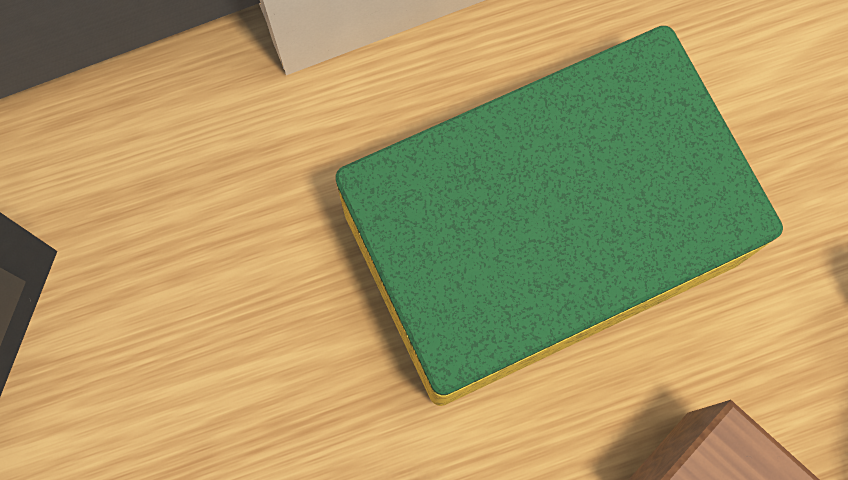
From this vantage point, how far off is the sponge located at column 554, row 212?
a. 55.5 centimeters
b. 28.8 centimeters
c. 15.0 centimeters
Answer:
b
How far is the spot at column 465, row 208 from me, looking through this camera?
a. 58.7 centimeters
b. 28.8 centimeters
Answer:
b
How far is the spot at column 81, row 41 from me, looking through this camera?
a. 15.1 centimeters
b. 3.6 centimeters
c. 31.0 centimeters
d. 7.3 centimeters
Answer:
c
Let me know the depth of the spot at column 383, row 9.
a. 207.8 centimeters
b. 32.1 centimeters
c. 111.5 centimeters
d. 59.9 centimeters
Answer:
b
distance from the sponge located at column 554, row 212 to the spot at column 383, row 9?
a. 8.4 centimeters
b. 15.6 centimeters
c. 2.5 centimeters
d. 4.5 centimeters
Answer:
a
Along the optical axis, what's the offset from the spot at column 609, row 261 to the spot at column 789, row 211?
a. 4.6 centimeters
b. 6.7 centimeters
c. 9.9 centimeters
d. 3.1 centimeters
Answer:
a
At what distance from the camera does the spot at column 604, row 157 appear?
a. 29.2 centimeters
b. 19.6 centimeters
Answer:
a
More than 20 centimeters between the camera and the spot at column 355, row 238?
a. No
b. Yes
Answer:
b
